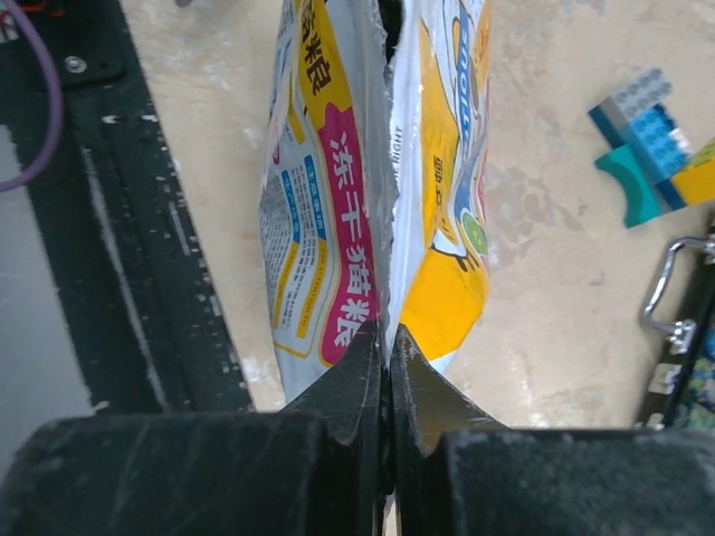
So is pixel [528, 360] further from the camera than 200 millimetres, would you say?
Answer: Yes
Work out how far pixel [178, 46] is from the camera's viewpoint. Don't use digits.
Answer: Four hundred thirty-four millimetres
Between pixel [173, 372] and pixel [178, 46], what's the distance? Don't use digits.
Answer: Two hundred seventy-nine millimetres
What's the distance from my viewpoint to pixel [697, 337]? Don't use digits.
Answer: Four hundred twelve millimetres
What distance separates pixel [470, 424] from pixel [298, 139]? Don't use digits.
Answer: One hundred thirty-eight millimetres
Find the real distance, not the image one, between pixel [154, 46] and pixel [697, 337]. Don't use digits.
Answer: Five hundred forty-five millimetres
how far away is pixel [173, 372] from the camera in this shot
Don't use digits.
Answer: Three hundred ninety-one millimetres
